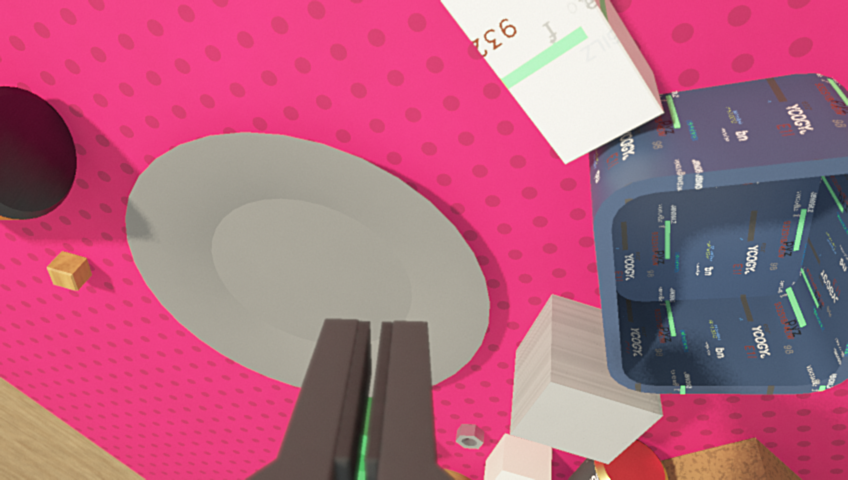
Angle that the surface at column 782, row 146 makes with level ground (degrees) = 90°
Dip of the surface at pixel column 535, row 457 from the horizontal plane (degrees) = 90°
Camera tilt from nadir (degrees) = 44°
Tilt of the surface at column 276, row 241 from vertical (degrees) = 90°
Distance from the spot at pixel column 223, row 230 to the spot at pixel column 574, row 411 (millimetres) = 225 mm
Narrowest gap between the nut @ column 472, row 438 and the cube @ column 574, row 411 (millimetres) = 103 mm
